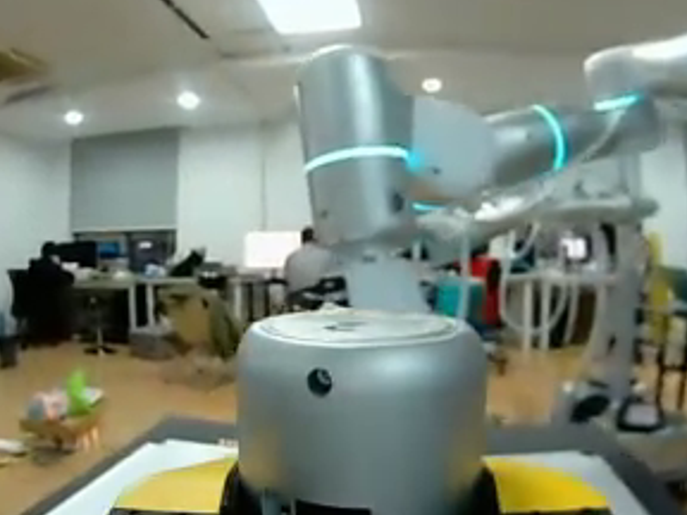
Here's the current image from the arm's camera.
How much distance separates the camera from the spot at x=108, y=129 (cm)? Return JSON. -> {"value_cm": 529.9}
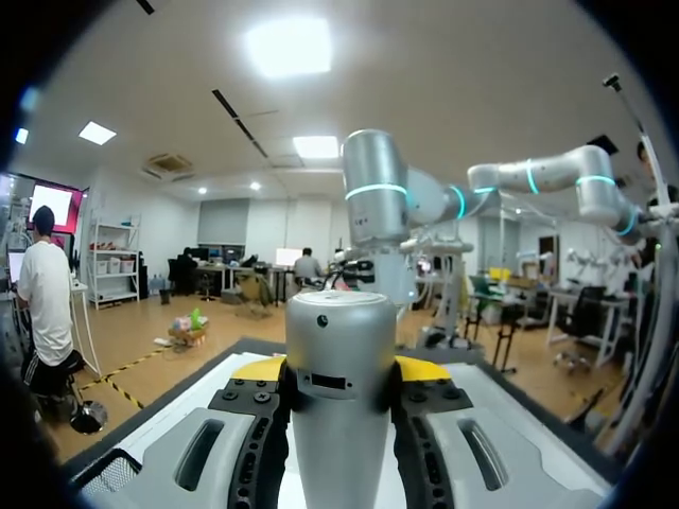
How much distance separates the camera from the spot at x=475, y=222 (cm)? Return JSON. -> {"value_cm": 427.3}
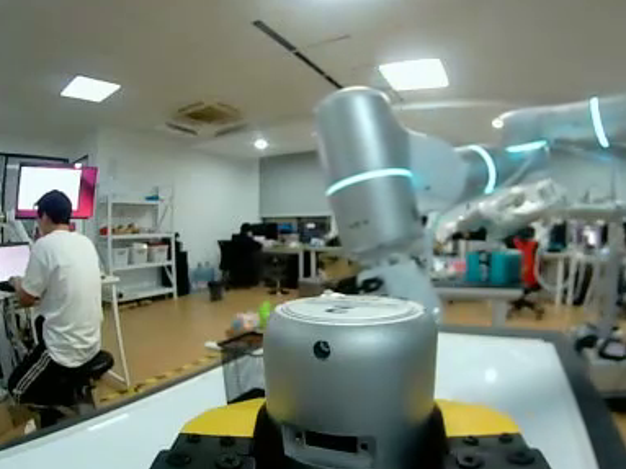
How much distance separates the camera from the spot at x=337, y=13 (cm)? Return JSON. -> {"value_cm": 222.5}
